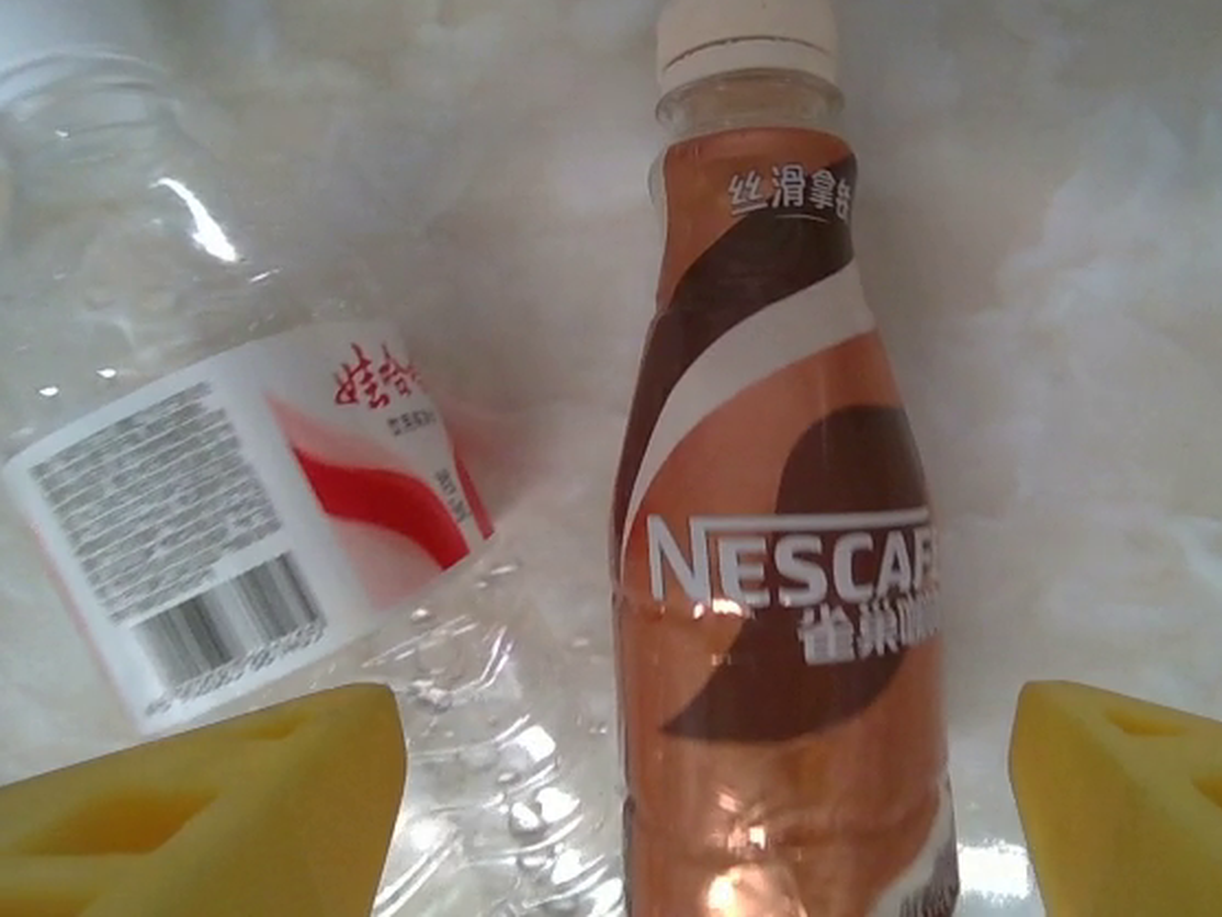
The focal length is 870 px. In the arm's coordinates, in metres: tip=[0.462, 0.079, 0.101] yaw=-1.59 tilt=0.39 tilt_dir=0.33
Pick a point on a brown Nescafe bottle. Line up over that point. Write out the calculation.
Brown Nescafe bottle: at (779, 501)
Where the gripper would land: (736, 628)
Offset right in the picture ~ 0.006 m
Offset up in the picture ~ 0.018 m
Picture right, in the arm's axes = (cos(yaw), sin(yaw)) = (cos(-1.59), sin(-1.59)) = (-0.019, -1.000)
Picture up, in the arm's axes = (-sin(yaw), cos(yaw)) = (1.000, -0.019)
Move = offset right * picture right + offset up * picture up = 0.006 * (-0.019, -1.000) + 0.018 * (1.000, -0.019) = (0.018, -0.006) m
Goal = tip + move = (0.462, 0.079) + (0.018, -0.006) = (0.480, 0.073) m
Distance to move = sqrt(0.018**2 + (-0.006)**2) = 0.019 m
Already lined up (within 0.02 m)? 0.019 < 0.02, so yes
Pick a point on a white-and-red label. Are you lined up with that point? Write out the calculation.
White-and-red label: at (242, 501)
Where the gripper would land: (736, 628)
Offset right in the picture ~ -0.074 m
Offset up in the picture ~ 0.018 m
Picture right, in the arm's axes = (cos(yaw), sin(yaw)) = (cos(-1.59), sin(-1.59)) = (-0.019, -1.000)
Picture up, in the arm's axes = (-sin(yaw), cos(yaw)) = (1.000, -0.019)
Move = offset right * picture right + offset up * picture up = -0.074 * (-0.019, -1.000) + 0.018 * (1.000, -0.019) = (0.019, 0.074) m
Goal = tip + move = (0.462, 0.079) + (0.019, 0.074) = (0.481, 0.153) m
Distance to move = sqrt(0.019**2 + 0.074**2) = 0.076 m
Lined up (within 0.02 m)? 0.076 >= 0.02, so no
